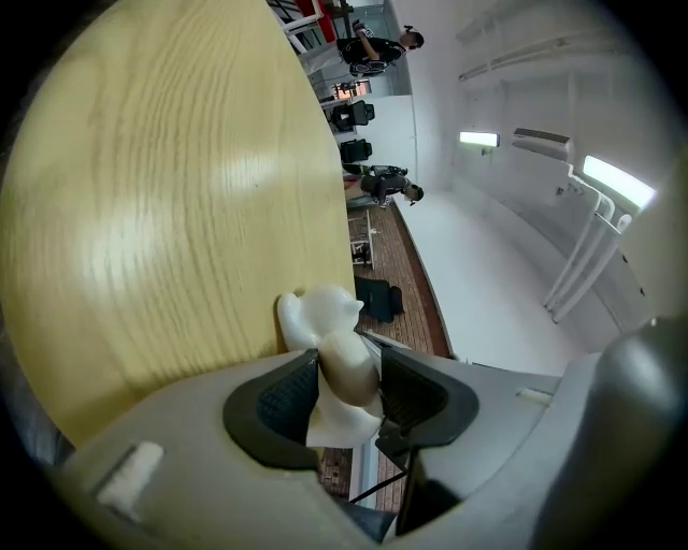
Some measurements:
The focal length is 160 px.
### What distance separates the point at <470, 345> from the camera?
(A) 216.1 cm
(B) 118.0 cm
B

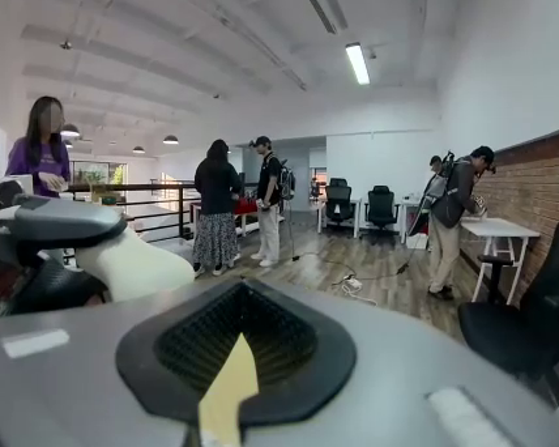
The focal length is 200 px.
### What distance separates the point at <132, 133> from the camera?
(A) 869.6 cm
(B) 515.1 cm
B

